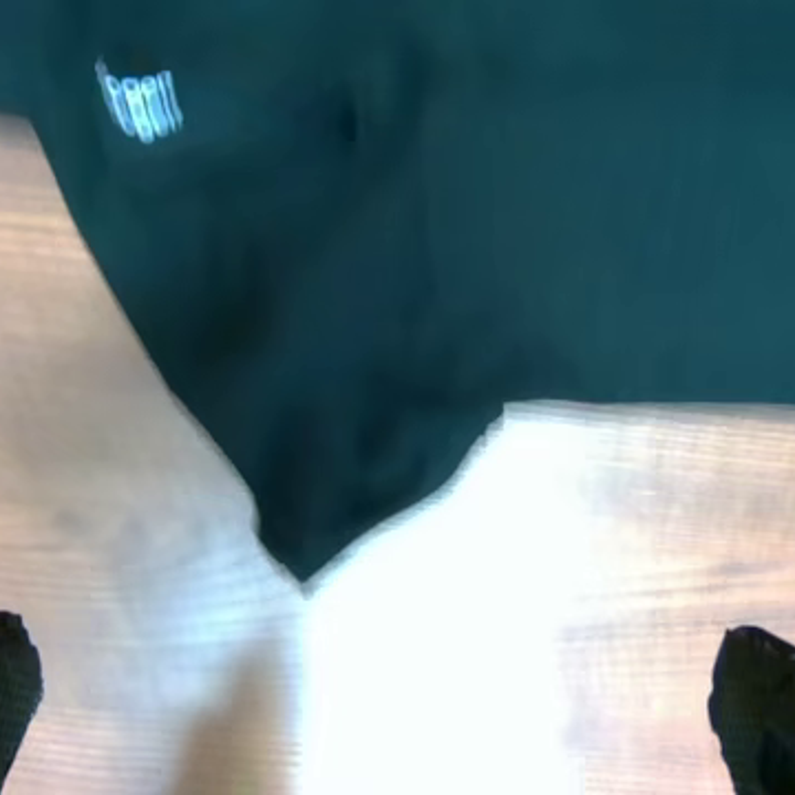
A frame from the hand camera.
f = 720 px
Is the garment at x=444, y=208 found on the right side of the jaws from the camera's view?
yes

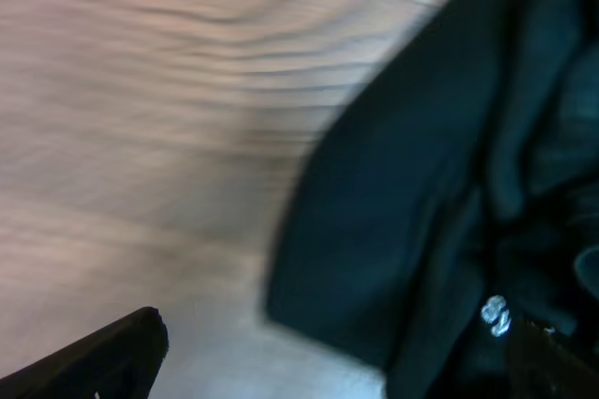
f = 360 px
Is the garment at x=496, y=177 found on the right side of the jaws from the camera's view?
yes

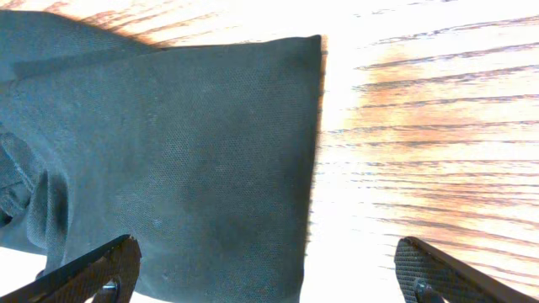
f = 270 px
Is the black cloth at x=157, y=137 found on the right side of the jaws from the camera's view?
no

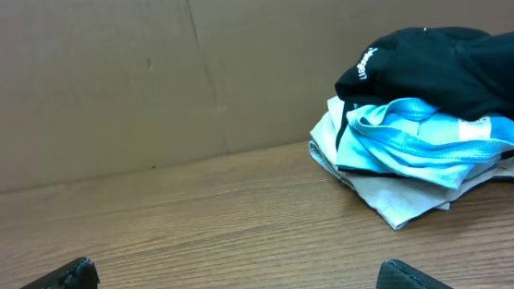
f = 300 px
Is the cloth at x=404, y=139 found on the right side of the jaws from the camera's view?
yes

